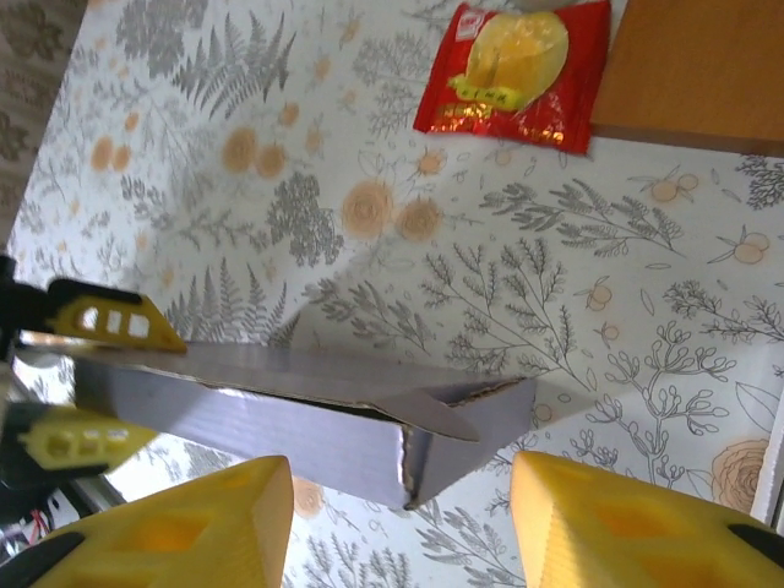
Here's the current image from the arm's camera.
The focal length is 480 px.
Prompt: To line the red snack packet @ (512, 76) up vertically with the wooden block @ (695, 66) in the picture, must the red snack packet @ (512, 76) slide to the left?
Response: no

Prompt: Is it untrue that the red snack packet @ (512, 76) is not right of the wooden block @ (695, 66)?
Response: no

